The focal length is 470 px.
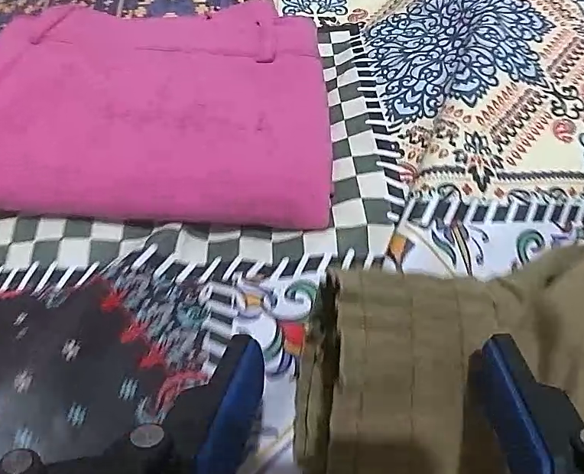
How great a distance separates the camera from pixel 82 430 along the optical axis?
0.462ft

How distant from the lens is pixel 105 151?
8.40 inches

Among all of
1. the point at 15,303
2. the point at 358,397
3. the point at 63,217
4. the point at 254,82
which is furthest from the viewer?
the point at 254,82

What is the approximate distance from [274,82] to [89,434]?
196mm

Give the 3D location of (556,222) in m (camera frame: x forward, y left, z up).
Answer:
(0.190, -0.119, 0.006)

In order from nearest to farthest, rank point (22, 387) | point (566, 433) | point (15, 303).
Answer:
point (566, 433) < point (22, 387) < point (15, 303)

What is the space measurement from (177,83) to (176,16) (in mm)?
96

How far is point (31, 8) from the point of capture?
0.308 meters

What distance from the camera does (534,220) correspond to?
190 millimetres

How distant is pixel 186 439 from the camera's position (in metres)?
0.080

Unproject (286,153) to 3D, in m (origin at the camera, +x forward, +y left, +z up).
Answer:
(0.223, 0.003, 0.040)

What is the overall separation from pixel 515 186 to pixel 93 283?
0.615 feet

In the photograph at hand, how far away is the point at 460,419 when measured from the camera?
4.40 inches

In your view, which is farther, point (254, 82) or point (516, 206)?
point (254, 82)

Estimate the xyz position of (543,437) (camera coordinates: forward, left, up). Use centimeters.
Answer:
(7.1, -4.4, -3.7)

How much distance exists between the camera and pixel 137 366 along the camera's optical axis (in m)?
0.162

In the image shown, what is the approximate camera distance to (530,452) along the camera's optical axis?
0.071 metres

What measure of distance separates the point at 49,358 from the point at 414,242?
14.7 centimetres

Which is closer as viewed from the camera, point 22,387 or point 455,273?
point 22,387

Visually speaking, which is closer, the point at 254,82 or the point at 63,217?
the point at 63,217

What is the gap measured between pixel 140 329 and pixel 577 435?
0.152 meters

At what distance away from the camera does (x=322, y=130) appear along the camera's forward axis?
23.5 centimetres
